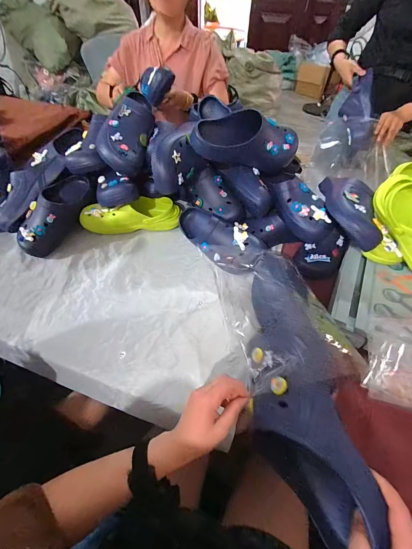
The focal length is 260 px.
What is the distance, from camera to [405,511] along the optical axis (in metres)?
0.28

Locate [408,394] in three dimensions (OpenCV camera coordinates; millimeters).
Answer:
(360, 213, 461)

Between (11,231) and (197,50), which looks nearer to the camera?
(11,231)

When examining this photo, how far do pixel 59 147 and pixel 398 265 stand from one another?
40.32 inches

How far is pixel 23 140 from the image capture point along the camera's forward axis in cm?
94.2

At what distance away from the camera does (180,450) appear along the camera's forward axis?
0.35 meters

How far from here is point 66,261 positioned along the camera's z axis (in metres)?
0.71

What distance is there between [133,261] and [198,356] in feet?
1.06

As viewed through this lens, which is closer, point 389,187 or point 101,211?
point 389,187

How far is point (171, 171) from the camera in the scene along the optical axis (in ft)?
2.12

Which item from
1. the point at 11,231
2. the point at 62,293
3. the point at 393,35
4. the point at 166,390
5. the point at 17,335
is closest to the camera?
the point at 166,390

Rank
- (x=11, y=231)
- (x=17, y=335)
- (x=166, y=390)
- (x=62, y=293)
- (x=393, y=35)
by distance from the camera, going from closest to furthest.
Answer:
(x=166, y=390) → (x=17, y=335) → (x=62, y=293) → (x=11, y=231) → (x=393, y=35)

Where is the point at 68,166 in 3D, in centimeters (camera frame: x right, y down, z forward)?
(-38.4, -30.2, 72.2)

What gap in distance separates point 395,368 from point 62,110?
153.1cm

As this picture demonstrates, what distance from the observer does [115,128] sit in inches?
26.65

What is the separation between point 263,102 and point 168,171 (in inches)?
90.54

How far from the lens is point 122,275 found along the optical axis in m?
0.67

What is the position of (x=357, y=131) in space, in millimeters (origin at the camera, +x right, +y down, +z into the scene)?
(533, -505, 911)

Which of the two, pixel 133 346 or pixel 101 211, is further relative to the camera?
pixel 101 211

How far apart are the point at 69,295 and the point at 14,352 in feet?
0.53

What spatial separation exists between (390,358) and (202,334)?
0.36 m

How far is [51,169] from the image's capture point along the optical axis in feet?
2.40

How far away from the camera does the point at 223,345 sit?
0.55m
